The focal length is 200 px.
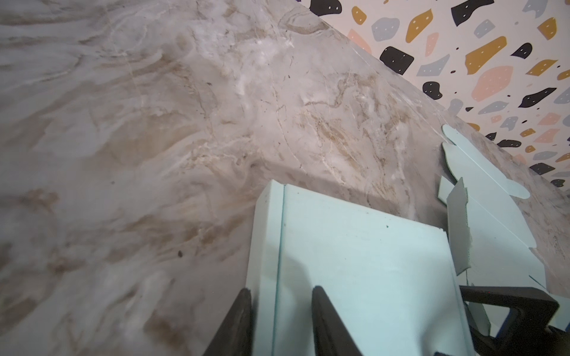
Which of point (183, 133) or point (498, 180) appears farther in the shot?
point (498, 180)

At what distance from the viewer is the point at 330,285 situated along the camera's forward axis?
0.351ft

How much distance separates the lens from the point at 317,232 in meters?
0.12

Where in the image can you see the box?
(355, 261)

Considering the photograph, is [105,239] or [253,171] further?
[253,171]

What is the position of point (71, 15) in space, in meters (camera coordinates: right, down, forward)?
(-0.144, -0.111, 0.138)

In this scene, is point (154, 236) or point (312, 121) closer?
point (154, 236)

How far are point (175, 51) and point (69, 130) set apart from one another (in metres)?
0.09

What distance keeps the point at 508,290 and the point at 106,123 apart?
1.004ft

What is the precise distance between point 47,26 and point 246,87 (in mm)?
131

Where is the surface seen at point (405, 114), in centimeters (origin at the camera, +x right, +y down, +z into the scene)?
(18.6, -10.1, 29.9)

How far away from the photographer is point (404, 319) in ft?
0.39

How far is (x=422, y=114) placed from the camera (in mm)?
323

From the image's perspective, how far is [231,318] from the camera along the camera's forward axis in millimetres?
75

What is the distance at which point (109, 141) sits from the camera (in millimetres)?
123

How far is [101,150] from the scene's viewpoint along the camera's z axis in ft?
0.39

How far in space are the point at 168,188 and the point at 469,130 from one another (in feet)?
1.70

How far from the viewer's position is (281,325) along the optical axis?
0.09m
